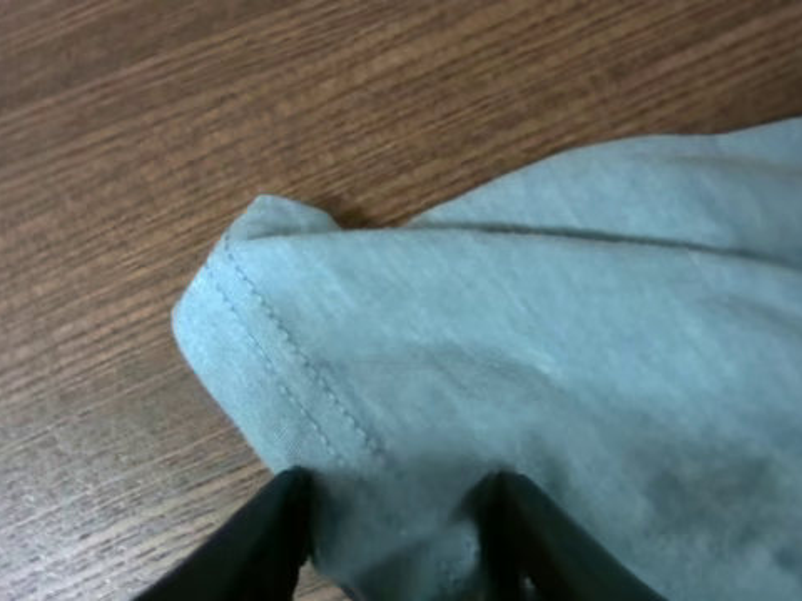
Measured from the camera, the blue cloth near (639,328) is 10 cm away.
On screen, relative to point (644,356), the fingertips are lower.
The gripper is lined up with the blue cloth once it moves 4 cm to the right and 2 cm up.
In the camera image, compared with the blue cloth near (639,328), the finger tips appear lower.
